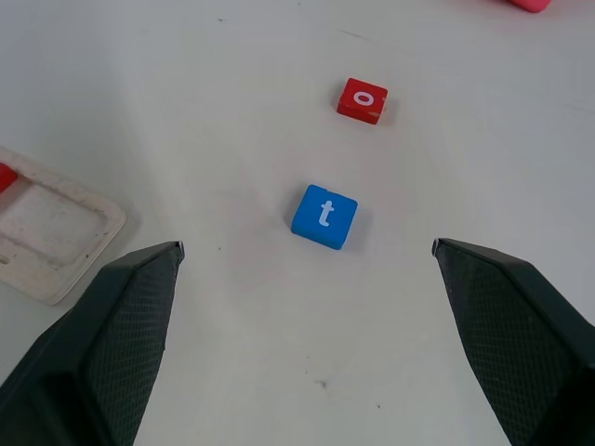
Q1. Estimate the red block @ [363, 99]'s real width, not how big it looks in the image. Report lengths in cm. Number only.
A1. 3.1

